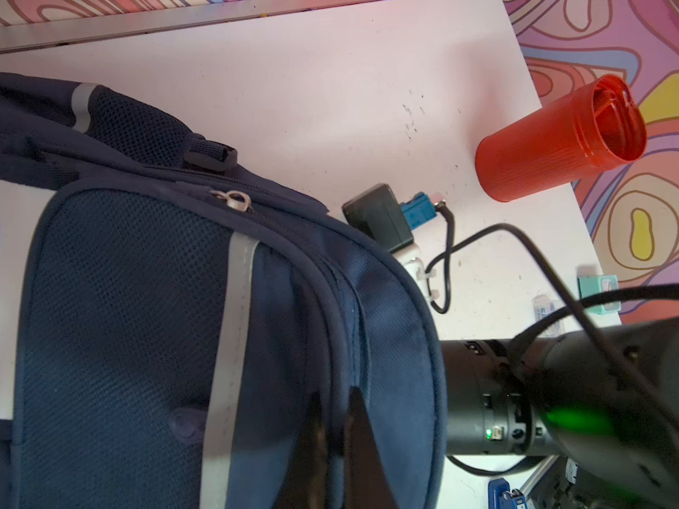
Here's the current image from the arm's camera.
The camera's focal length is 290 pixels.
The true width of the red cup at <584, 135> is 9.4 cm.
